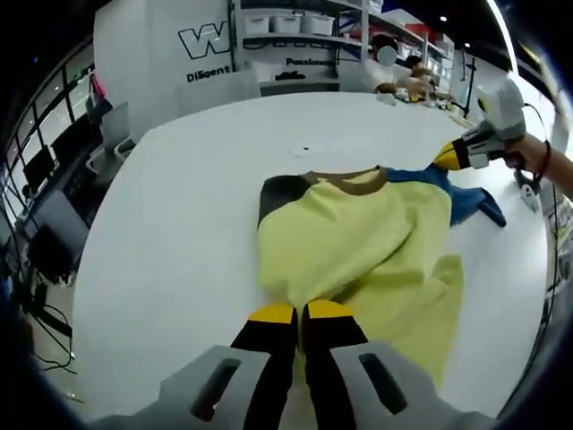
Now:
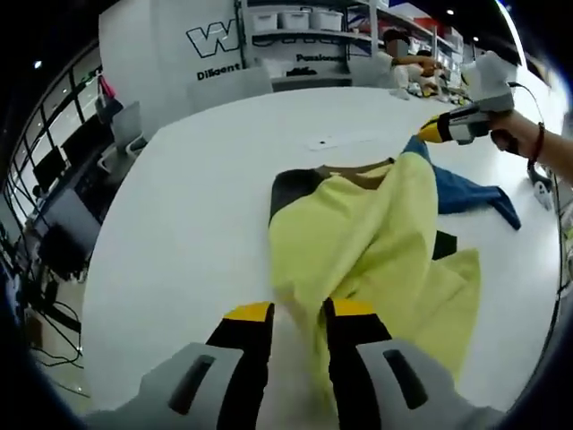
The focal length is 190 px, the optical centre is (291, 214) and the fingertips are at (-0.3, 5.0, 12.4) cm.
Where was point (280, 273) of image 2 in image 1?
[270, 276]
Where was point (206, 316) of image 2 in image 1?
[199, 318]
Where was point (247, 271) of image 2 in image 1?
[237, 274]
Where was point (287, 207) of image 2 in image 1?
[275, 212]
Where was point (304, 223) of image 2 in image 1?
[290, 227]
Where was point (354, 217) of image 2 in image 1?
[341, 222]
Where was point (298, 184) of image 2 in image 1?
[286, 190]
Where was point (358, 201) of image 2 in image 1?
[344, 206]
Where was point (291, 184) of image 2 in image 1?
[279, 189]
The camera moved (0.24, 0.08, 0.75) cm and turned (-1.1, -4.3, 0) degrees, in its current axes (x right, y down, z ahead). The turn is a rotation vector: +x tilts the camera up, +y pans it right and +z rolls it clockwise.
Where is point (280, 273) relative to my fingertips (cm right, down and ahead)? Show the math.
In image 1: (270, 276)
Lens distortion: small
Without the rotation = (270, 276) rotated by (1.1, 4.3, 0) degrees = (284, 272)
Disparity in x = 284 - 280 = 4 px, too small to triangulate
Depth by eye ≈ 15.9 cm
Right of the camera ≈ -0.9 cm
Down from the camera ≈ 5.1 cm
From the fingertips = (right, down, depth) - fingertips = (-0.9, 5.1, 15.9) - (-0.3, 5.0, 12.4) = (-0.6, 0.1, 3.5) cm
If I closed now, would that point be between the fingertips? no
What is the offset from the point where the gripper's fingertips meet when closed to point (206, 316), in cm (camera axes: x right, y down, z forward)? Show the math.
In image 1: (199, 318)
Lens distortion: too large to triangulate
Depth by eye ≈ 14.3 cm
Right of the camera ≈ -7.7 cm
Down from the camera ≈ 9.3 cm
From the fingertips = (right, down, depth) - fingertips = (-7.7, 9.3, 14.3) - (-0.3, 5.0, 12.4) = (-7.4, 4.3, 1.9) cm
If I closed now, would that point be between the fingertips? no
